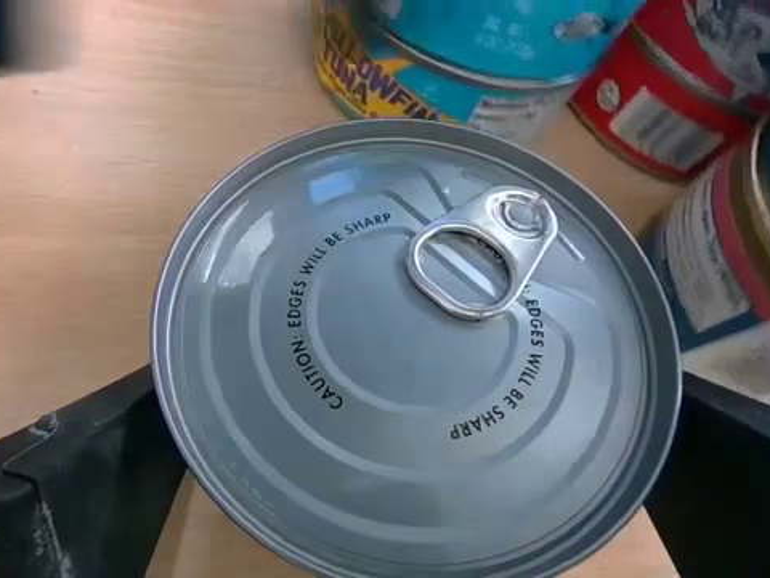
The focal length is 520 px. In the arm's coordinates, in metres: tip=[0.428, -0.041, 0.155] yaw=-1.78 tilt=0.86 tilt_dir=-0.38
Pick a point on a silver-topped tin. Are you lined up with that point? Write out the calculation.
Silver-topped tin: at (422, 442)
Where the gripper would land, going straight down: (413, 378)
Gap right in the image: about -0.007 m
Gap up in the image: about -0.019 m
Image right, in the arm's axes = (cos(yaw), sin(yaw)) = (cos(-1.78), sin(-1.78)) = (-0.208, -0.978)
Image up, in the arm's axes = (-sin(yaw), cos(yaw)) = (0.978, -0.208)
Move = gap right * image right + gap up * image up = -0.007 * (-0.208, -0.978) + (-0.019) * (0.978, -0.208) = (-0.017, 0.011) m
New position = tip + move = (0.428, -0.041) + (-0.017, 0.011) = (0.411, -0.030) m
Distance to move = sqrt((-0.017)^2 + 0.011^2) = 0.02025 m
Lined up (within 0.02 m)? 0.02025 >= 0.02, so no
